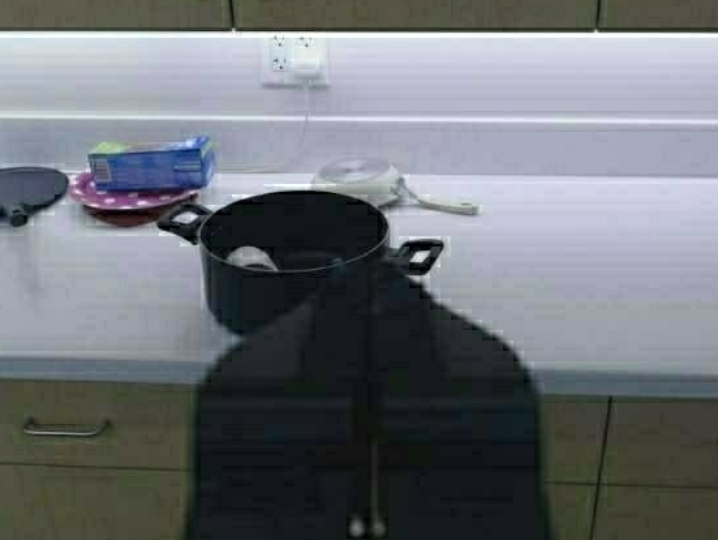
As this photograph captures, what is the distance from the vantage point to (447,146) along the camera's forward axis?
1332 mm

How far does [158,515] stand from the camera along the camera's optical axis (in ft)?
3.434

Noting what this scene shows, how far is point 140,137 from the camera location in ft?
4.486

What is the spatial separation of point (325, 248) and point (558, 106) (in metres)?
0.471

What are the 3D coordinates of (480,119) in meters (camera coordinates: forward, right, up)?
(1.309, 0.192, 0.240)

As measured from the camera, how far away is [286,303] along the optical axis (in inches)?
35.45

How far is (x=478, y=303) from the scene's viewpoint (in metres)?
1.002

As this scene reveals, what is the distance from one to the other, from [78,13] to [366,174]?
0.461 m

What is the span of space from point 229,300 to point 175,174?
1.324 feet

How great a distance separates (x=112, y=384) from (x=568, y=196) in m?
0.728

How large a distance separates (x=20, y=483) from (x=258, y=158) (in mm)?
605

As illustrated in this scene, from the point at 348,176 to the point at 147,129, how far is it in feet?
1.171

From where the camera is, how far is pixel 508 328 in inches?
37.58

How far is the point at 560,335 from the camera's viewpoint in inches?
37.06

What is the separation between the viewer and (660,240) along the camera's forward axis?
114.7 cm

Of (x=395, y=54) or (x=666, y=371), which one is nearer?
(x=666, y=371)

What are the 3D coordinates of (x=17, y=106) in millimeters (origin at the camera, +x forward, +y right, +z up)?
(1369, -556, 268)

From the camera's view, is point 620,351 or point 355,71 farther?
point 355,71

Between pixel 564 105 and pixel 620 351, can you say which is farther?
pixel 564 105

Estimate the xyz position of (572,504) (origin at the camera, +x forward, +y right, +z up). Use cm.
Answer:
(99.4, 25.6, -28.2)

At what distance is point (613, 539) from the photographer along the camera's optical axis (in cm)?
102.5
